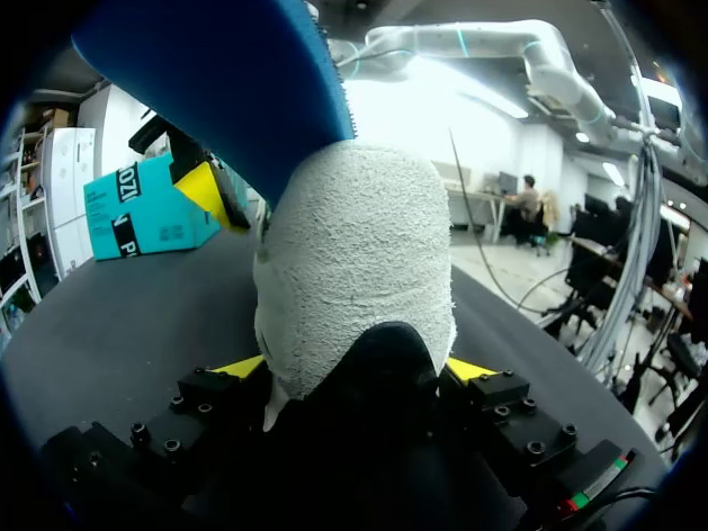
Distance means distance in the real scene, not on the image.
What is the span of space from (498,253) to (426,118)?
2.23 meters

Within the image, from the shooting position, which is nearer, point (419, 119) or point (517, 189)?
point (419, 119)

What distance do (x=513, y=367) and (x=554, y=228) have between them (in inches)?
187.11

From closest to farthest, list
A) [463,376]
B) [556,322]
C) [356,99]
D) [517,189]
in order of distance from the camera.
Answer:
[463,376]
[556,322]
[356,99]
[517,189]

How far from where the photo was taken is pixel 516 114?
3052 mm

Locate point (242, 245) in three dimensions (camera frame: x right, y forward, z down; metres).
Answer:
(-0.172, 0.339, -0.031)

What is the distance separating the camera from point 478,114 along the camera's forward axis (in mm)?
3077

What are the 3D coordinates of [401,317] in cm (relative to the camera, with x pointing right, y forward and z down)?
(1.3, 6.2, 1.4)

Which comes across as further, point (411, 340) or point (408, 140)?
point (408, 140)

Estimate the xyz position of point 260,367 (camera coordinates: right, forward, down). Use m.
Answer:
(-0.040, 0.089, 0.043)

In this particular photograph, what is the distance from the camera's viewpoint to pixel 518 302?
169.1 cm

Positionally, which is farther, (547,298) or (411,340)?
(547,298)

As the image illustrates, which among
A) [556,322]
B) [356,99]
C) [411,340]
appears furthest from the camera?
[356,99]

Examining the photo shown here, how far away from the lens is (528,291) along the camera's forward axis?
1.87 m

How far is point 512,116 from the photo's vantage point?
319.3cm

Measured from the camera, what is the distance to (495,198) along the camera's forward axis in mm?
3205

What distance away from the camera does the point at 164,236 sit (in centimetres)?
29.3

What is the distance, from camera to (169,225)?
29.0 cm

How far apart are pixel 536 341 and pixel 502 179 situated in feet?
14.64

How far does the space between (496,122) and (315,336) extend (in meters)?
4.89

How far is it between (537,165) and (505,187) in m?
0.98

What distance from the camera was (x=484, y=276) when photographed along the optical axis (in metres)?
2.15

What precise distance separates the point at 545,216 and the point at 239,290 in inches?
167.47
